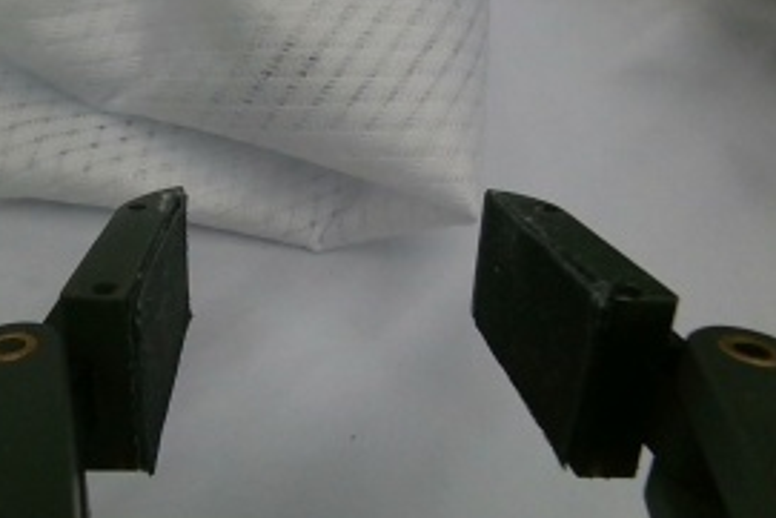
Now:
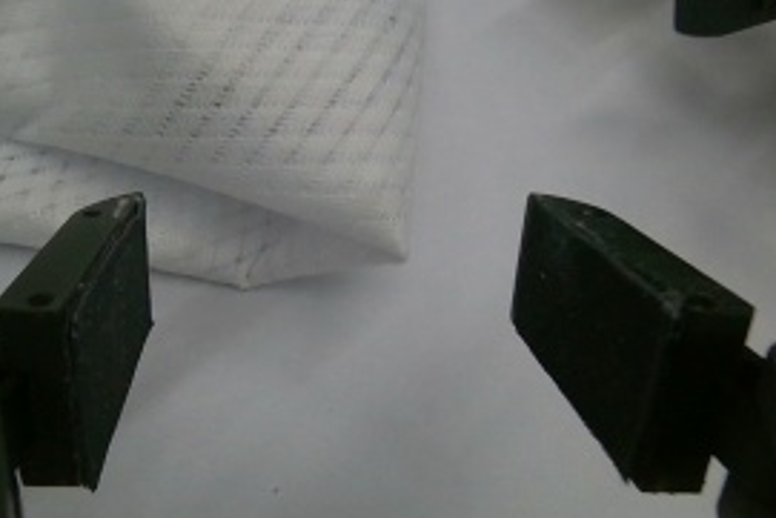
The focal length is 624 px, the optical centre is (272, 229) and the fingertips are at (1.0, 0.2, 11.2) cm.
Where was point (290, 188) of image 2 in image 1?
[369, 153]
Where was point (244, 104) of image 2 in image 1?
[328, 73]
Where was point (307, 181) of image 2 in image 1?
[386, 146]
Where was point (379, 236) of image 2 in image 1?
[451, 197]
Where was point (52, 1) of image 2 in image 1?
out of view
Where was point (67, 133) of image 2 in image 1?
[156, 102]
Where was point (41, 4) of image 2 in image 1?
out of view
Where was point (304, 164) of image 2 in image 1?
[384, 130]
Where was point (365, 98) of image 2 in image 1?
[439, 69]
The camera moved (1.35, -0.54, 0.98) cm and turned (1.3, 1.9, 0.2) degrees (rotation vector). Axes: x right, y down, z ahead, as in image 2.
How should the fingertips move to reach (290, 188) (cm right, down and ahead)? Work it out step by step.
Match in image 1: (369, 153)
Lens distortion: small
With the camera's turn undone = (369, 153) rotated by (-1.3, -1.9, -0.2) degrees = (347, 167)
Disparity in x = 347 - 290 = 57 px
Pixels from centre = 347 - 272 = 75 px
Depth = (focal length × move right - pixels from centre × move ahead) / disparity = (624 × 1.35 - 75 × 0.98) / 57 = (842.4 - 73.5) / 57 = 768.9 / 57 = 13.5 cm
Right of the camera = (x - centre x) × depth / focal length = (290 - 272) × 13.5 / 624 = 0.4 cm
Down from the camera = (y - centre y) × depth / focal length = (188 - 229) × 13.5 / 624 = -0.9 cm
From the fingertips = (right, down, depth) - fingertips = (0.4, -0.9, 13.5) - (1.0, 0.2, 11.2) = (-0.6, -1.1, 2.3) cm
Between the fingers? no
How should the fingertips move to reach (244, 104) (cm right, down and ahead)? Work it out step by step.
Match in image 1: (328, 73)
Lens distortion: small
With the camera's turn undone = (328, 73) rotated by (-1.3, -1.9, -0.2) degrees = (306, 88)
Disparity in x = 306 - 244 = 62 px
Pixels from centre = 306 - 272 = 34 px
Depth = (focal length × move right - pixels from centre × move ahead) / disparity = (624 × 1.35 - 34 × 0.98) / 62 = (842.4 - 33.32) / 62 = 809.08 / 62 = 13.0 cm
Right of the camera = (x - centre x) × depth / focal length = (244 - 272) × 13.0 / 624 = -0.6 cm
Down from the camera = (y - centre y) × depth / focal length = (104 - 229) × 13.0 / 624 = -2.6 cm
From the fingertips = (right, down, depth) - fingertips = (-0.6, -2.6, 13.0) - (1.0, 0.2, 11.2) = (-1.6, -2.8, 1.8) cm
Between the fingers? no
